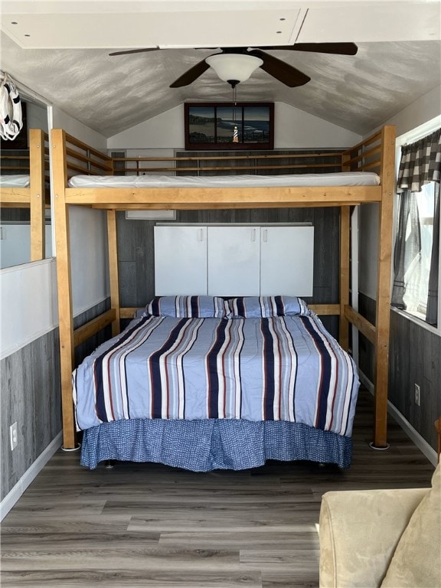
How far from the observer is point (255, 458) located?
10.7 feet

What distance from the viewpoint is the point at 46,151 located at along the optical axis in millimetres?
3703

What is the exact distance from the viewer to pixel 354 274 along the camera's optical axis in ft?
16.8

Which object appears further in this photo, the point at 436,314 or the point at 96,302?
the point at 96,302

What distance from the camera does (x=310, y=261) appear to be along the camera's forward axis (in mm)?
5246

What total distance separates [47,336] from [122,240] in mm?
2014

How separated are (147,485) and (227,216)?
2838mm

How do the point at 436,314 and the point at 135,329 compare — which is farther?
the point at 135,329

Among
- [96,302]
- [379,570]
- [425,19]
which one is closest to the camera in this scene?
[379,570]

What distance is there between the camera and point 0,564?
2514 millimetres

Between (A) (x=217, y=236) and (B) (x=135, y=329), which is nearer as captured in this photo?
(B) (x=135, y=329)

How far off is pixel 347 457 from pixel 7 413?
1.87 metres

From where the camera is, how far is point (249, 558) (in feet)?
8.34

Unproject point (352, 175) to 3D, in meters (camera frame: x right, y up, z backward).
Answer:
(0.82, 0.73, -3.60)

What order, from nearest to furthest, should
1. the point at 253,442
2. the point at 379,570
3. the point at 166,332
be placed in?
1. the point at 379,570
2. the point at 253,442
3. the point at 166,332

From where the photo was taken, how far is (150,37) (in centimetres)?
218

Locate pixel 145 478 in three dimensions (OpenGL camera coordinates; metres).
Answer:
(-0.43, -1.06, -3.35)

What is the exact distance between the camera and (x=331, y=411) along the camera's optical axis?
3268mm

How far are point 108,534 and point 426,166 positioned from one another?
108 inches

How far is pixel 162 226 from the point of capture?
5266 millimetres

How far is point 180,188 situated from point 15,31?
1591 mm

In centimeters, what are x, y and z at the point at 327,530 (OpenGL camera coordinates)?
(32, -70, -173)

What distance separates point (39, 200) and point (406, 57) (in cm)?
224
